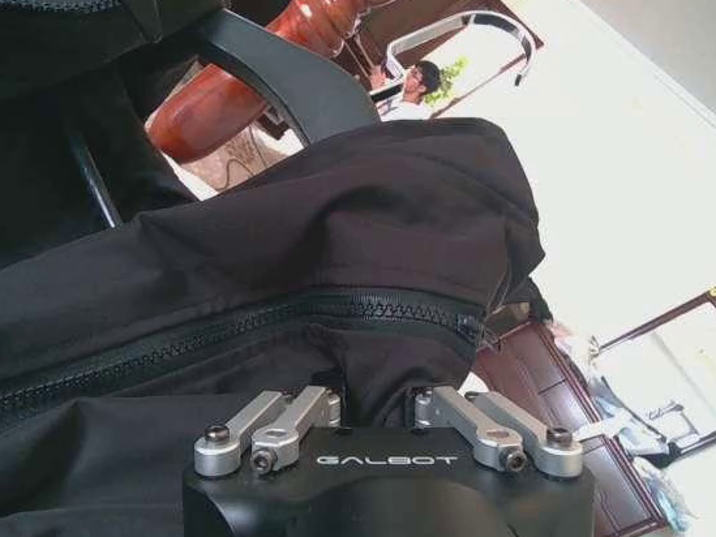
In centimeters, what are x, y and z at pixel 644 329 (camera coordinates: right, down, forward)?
(170.8, 36.1, 306.5)

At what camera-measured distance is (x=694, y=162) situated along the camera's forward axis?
3356 mm

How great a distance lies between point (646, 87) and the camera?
370.0 cm

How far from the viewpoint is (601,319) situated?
10.679 ft

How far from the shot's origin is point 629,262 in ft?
10.864

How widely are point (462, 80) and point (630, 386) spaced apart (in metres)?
2.924

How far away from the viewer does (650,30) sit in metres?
3.444

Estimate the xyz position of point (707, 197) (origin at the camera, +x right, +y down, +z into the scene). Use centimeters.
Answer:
(220.1, -44.9, 324.0)

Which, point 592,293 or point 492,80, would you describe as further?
point 492,80

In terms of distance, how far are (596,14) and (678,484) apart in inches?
134.00

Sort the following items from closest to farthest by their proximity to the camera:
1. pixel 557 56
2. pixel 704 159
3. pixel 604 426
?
pixel 604 426 → pixel 704 159 → pixel 557 56

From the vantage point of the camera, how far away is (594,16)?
4061 millimetres

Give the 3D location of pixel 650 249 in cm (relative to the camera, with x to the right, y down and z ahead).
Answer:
(186.2, -12.1, 328.1)

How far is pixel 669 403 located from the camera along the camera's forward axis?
288.2cm

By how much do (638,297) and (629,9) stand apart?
200.9 centimetres

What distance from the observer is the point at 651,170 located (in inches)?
136.53

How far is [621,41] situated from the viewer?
3.885 m

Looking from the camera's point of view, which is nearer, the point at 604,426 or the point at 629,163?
the point at 604,426

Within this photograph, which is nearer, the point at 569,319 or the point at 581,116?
the point at 569,319

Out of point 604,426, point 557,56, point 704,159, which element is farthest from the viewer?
point 557,56

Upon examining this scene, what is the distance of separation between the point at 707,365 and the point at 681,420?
1.121 feet

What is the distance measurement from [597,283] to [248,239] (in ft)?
11.610

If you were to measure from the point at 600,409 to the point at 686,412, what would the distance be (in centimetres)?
59.3
